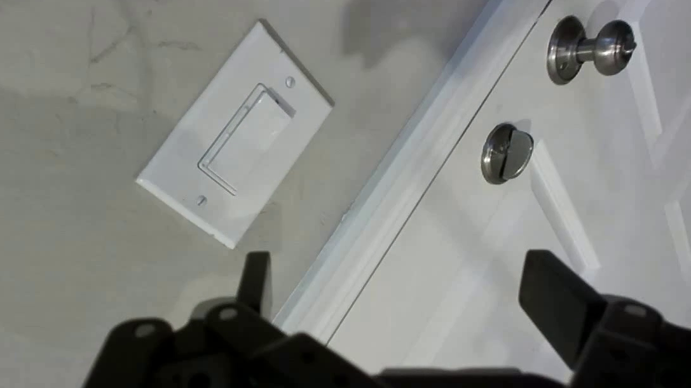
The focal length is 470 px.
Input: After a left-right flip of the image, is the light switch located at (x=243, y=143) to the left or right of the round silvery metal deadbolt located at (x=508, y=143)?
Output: right
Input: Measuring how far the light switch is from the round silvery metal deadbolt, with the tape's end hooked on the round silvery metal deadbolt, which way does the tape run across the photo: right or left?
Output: left
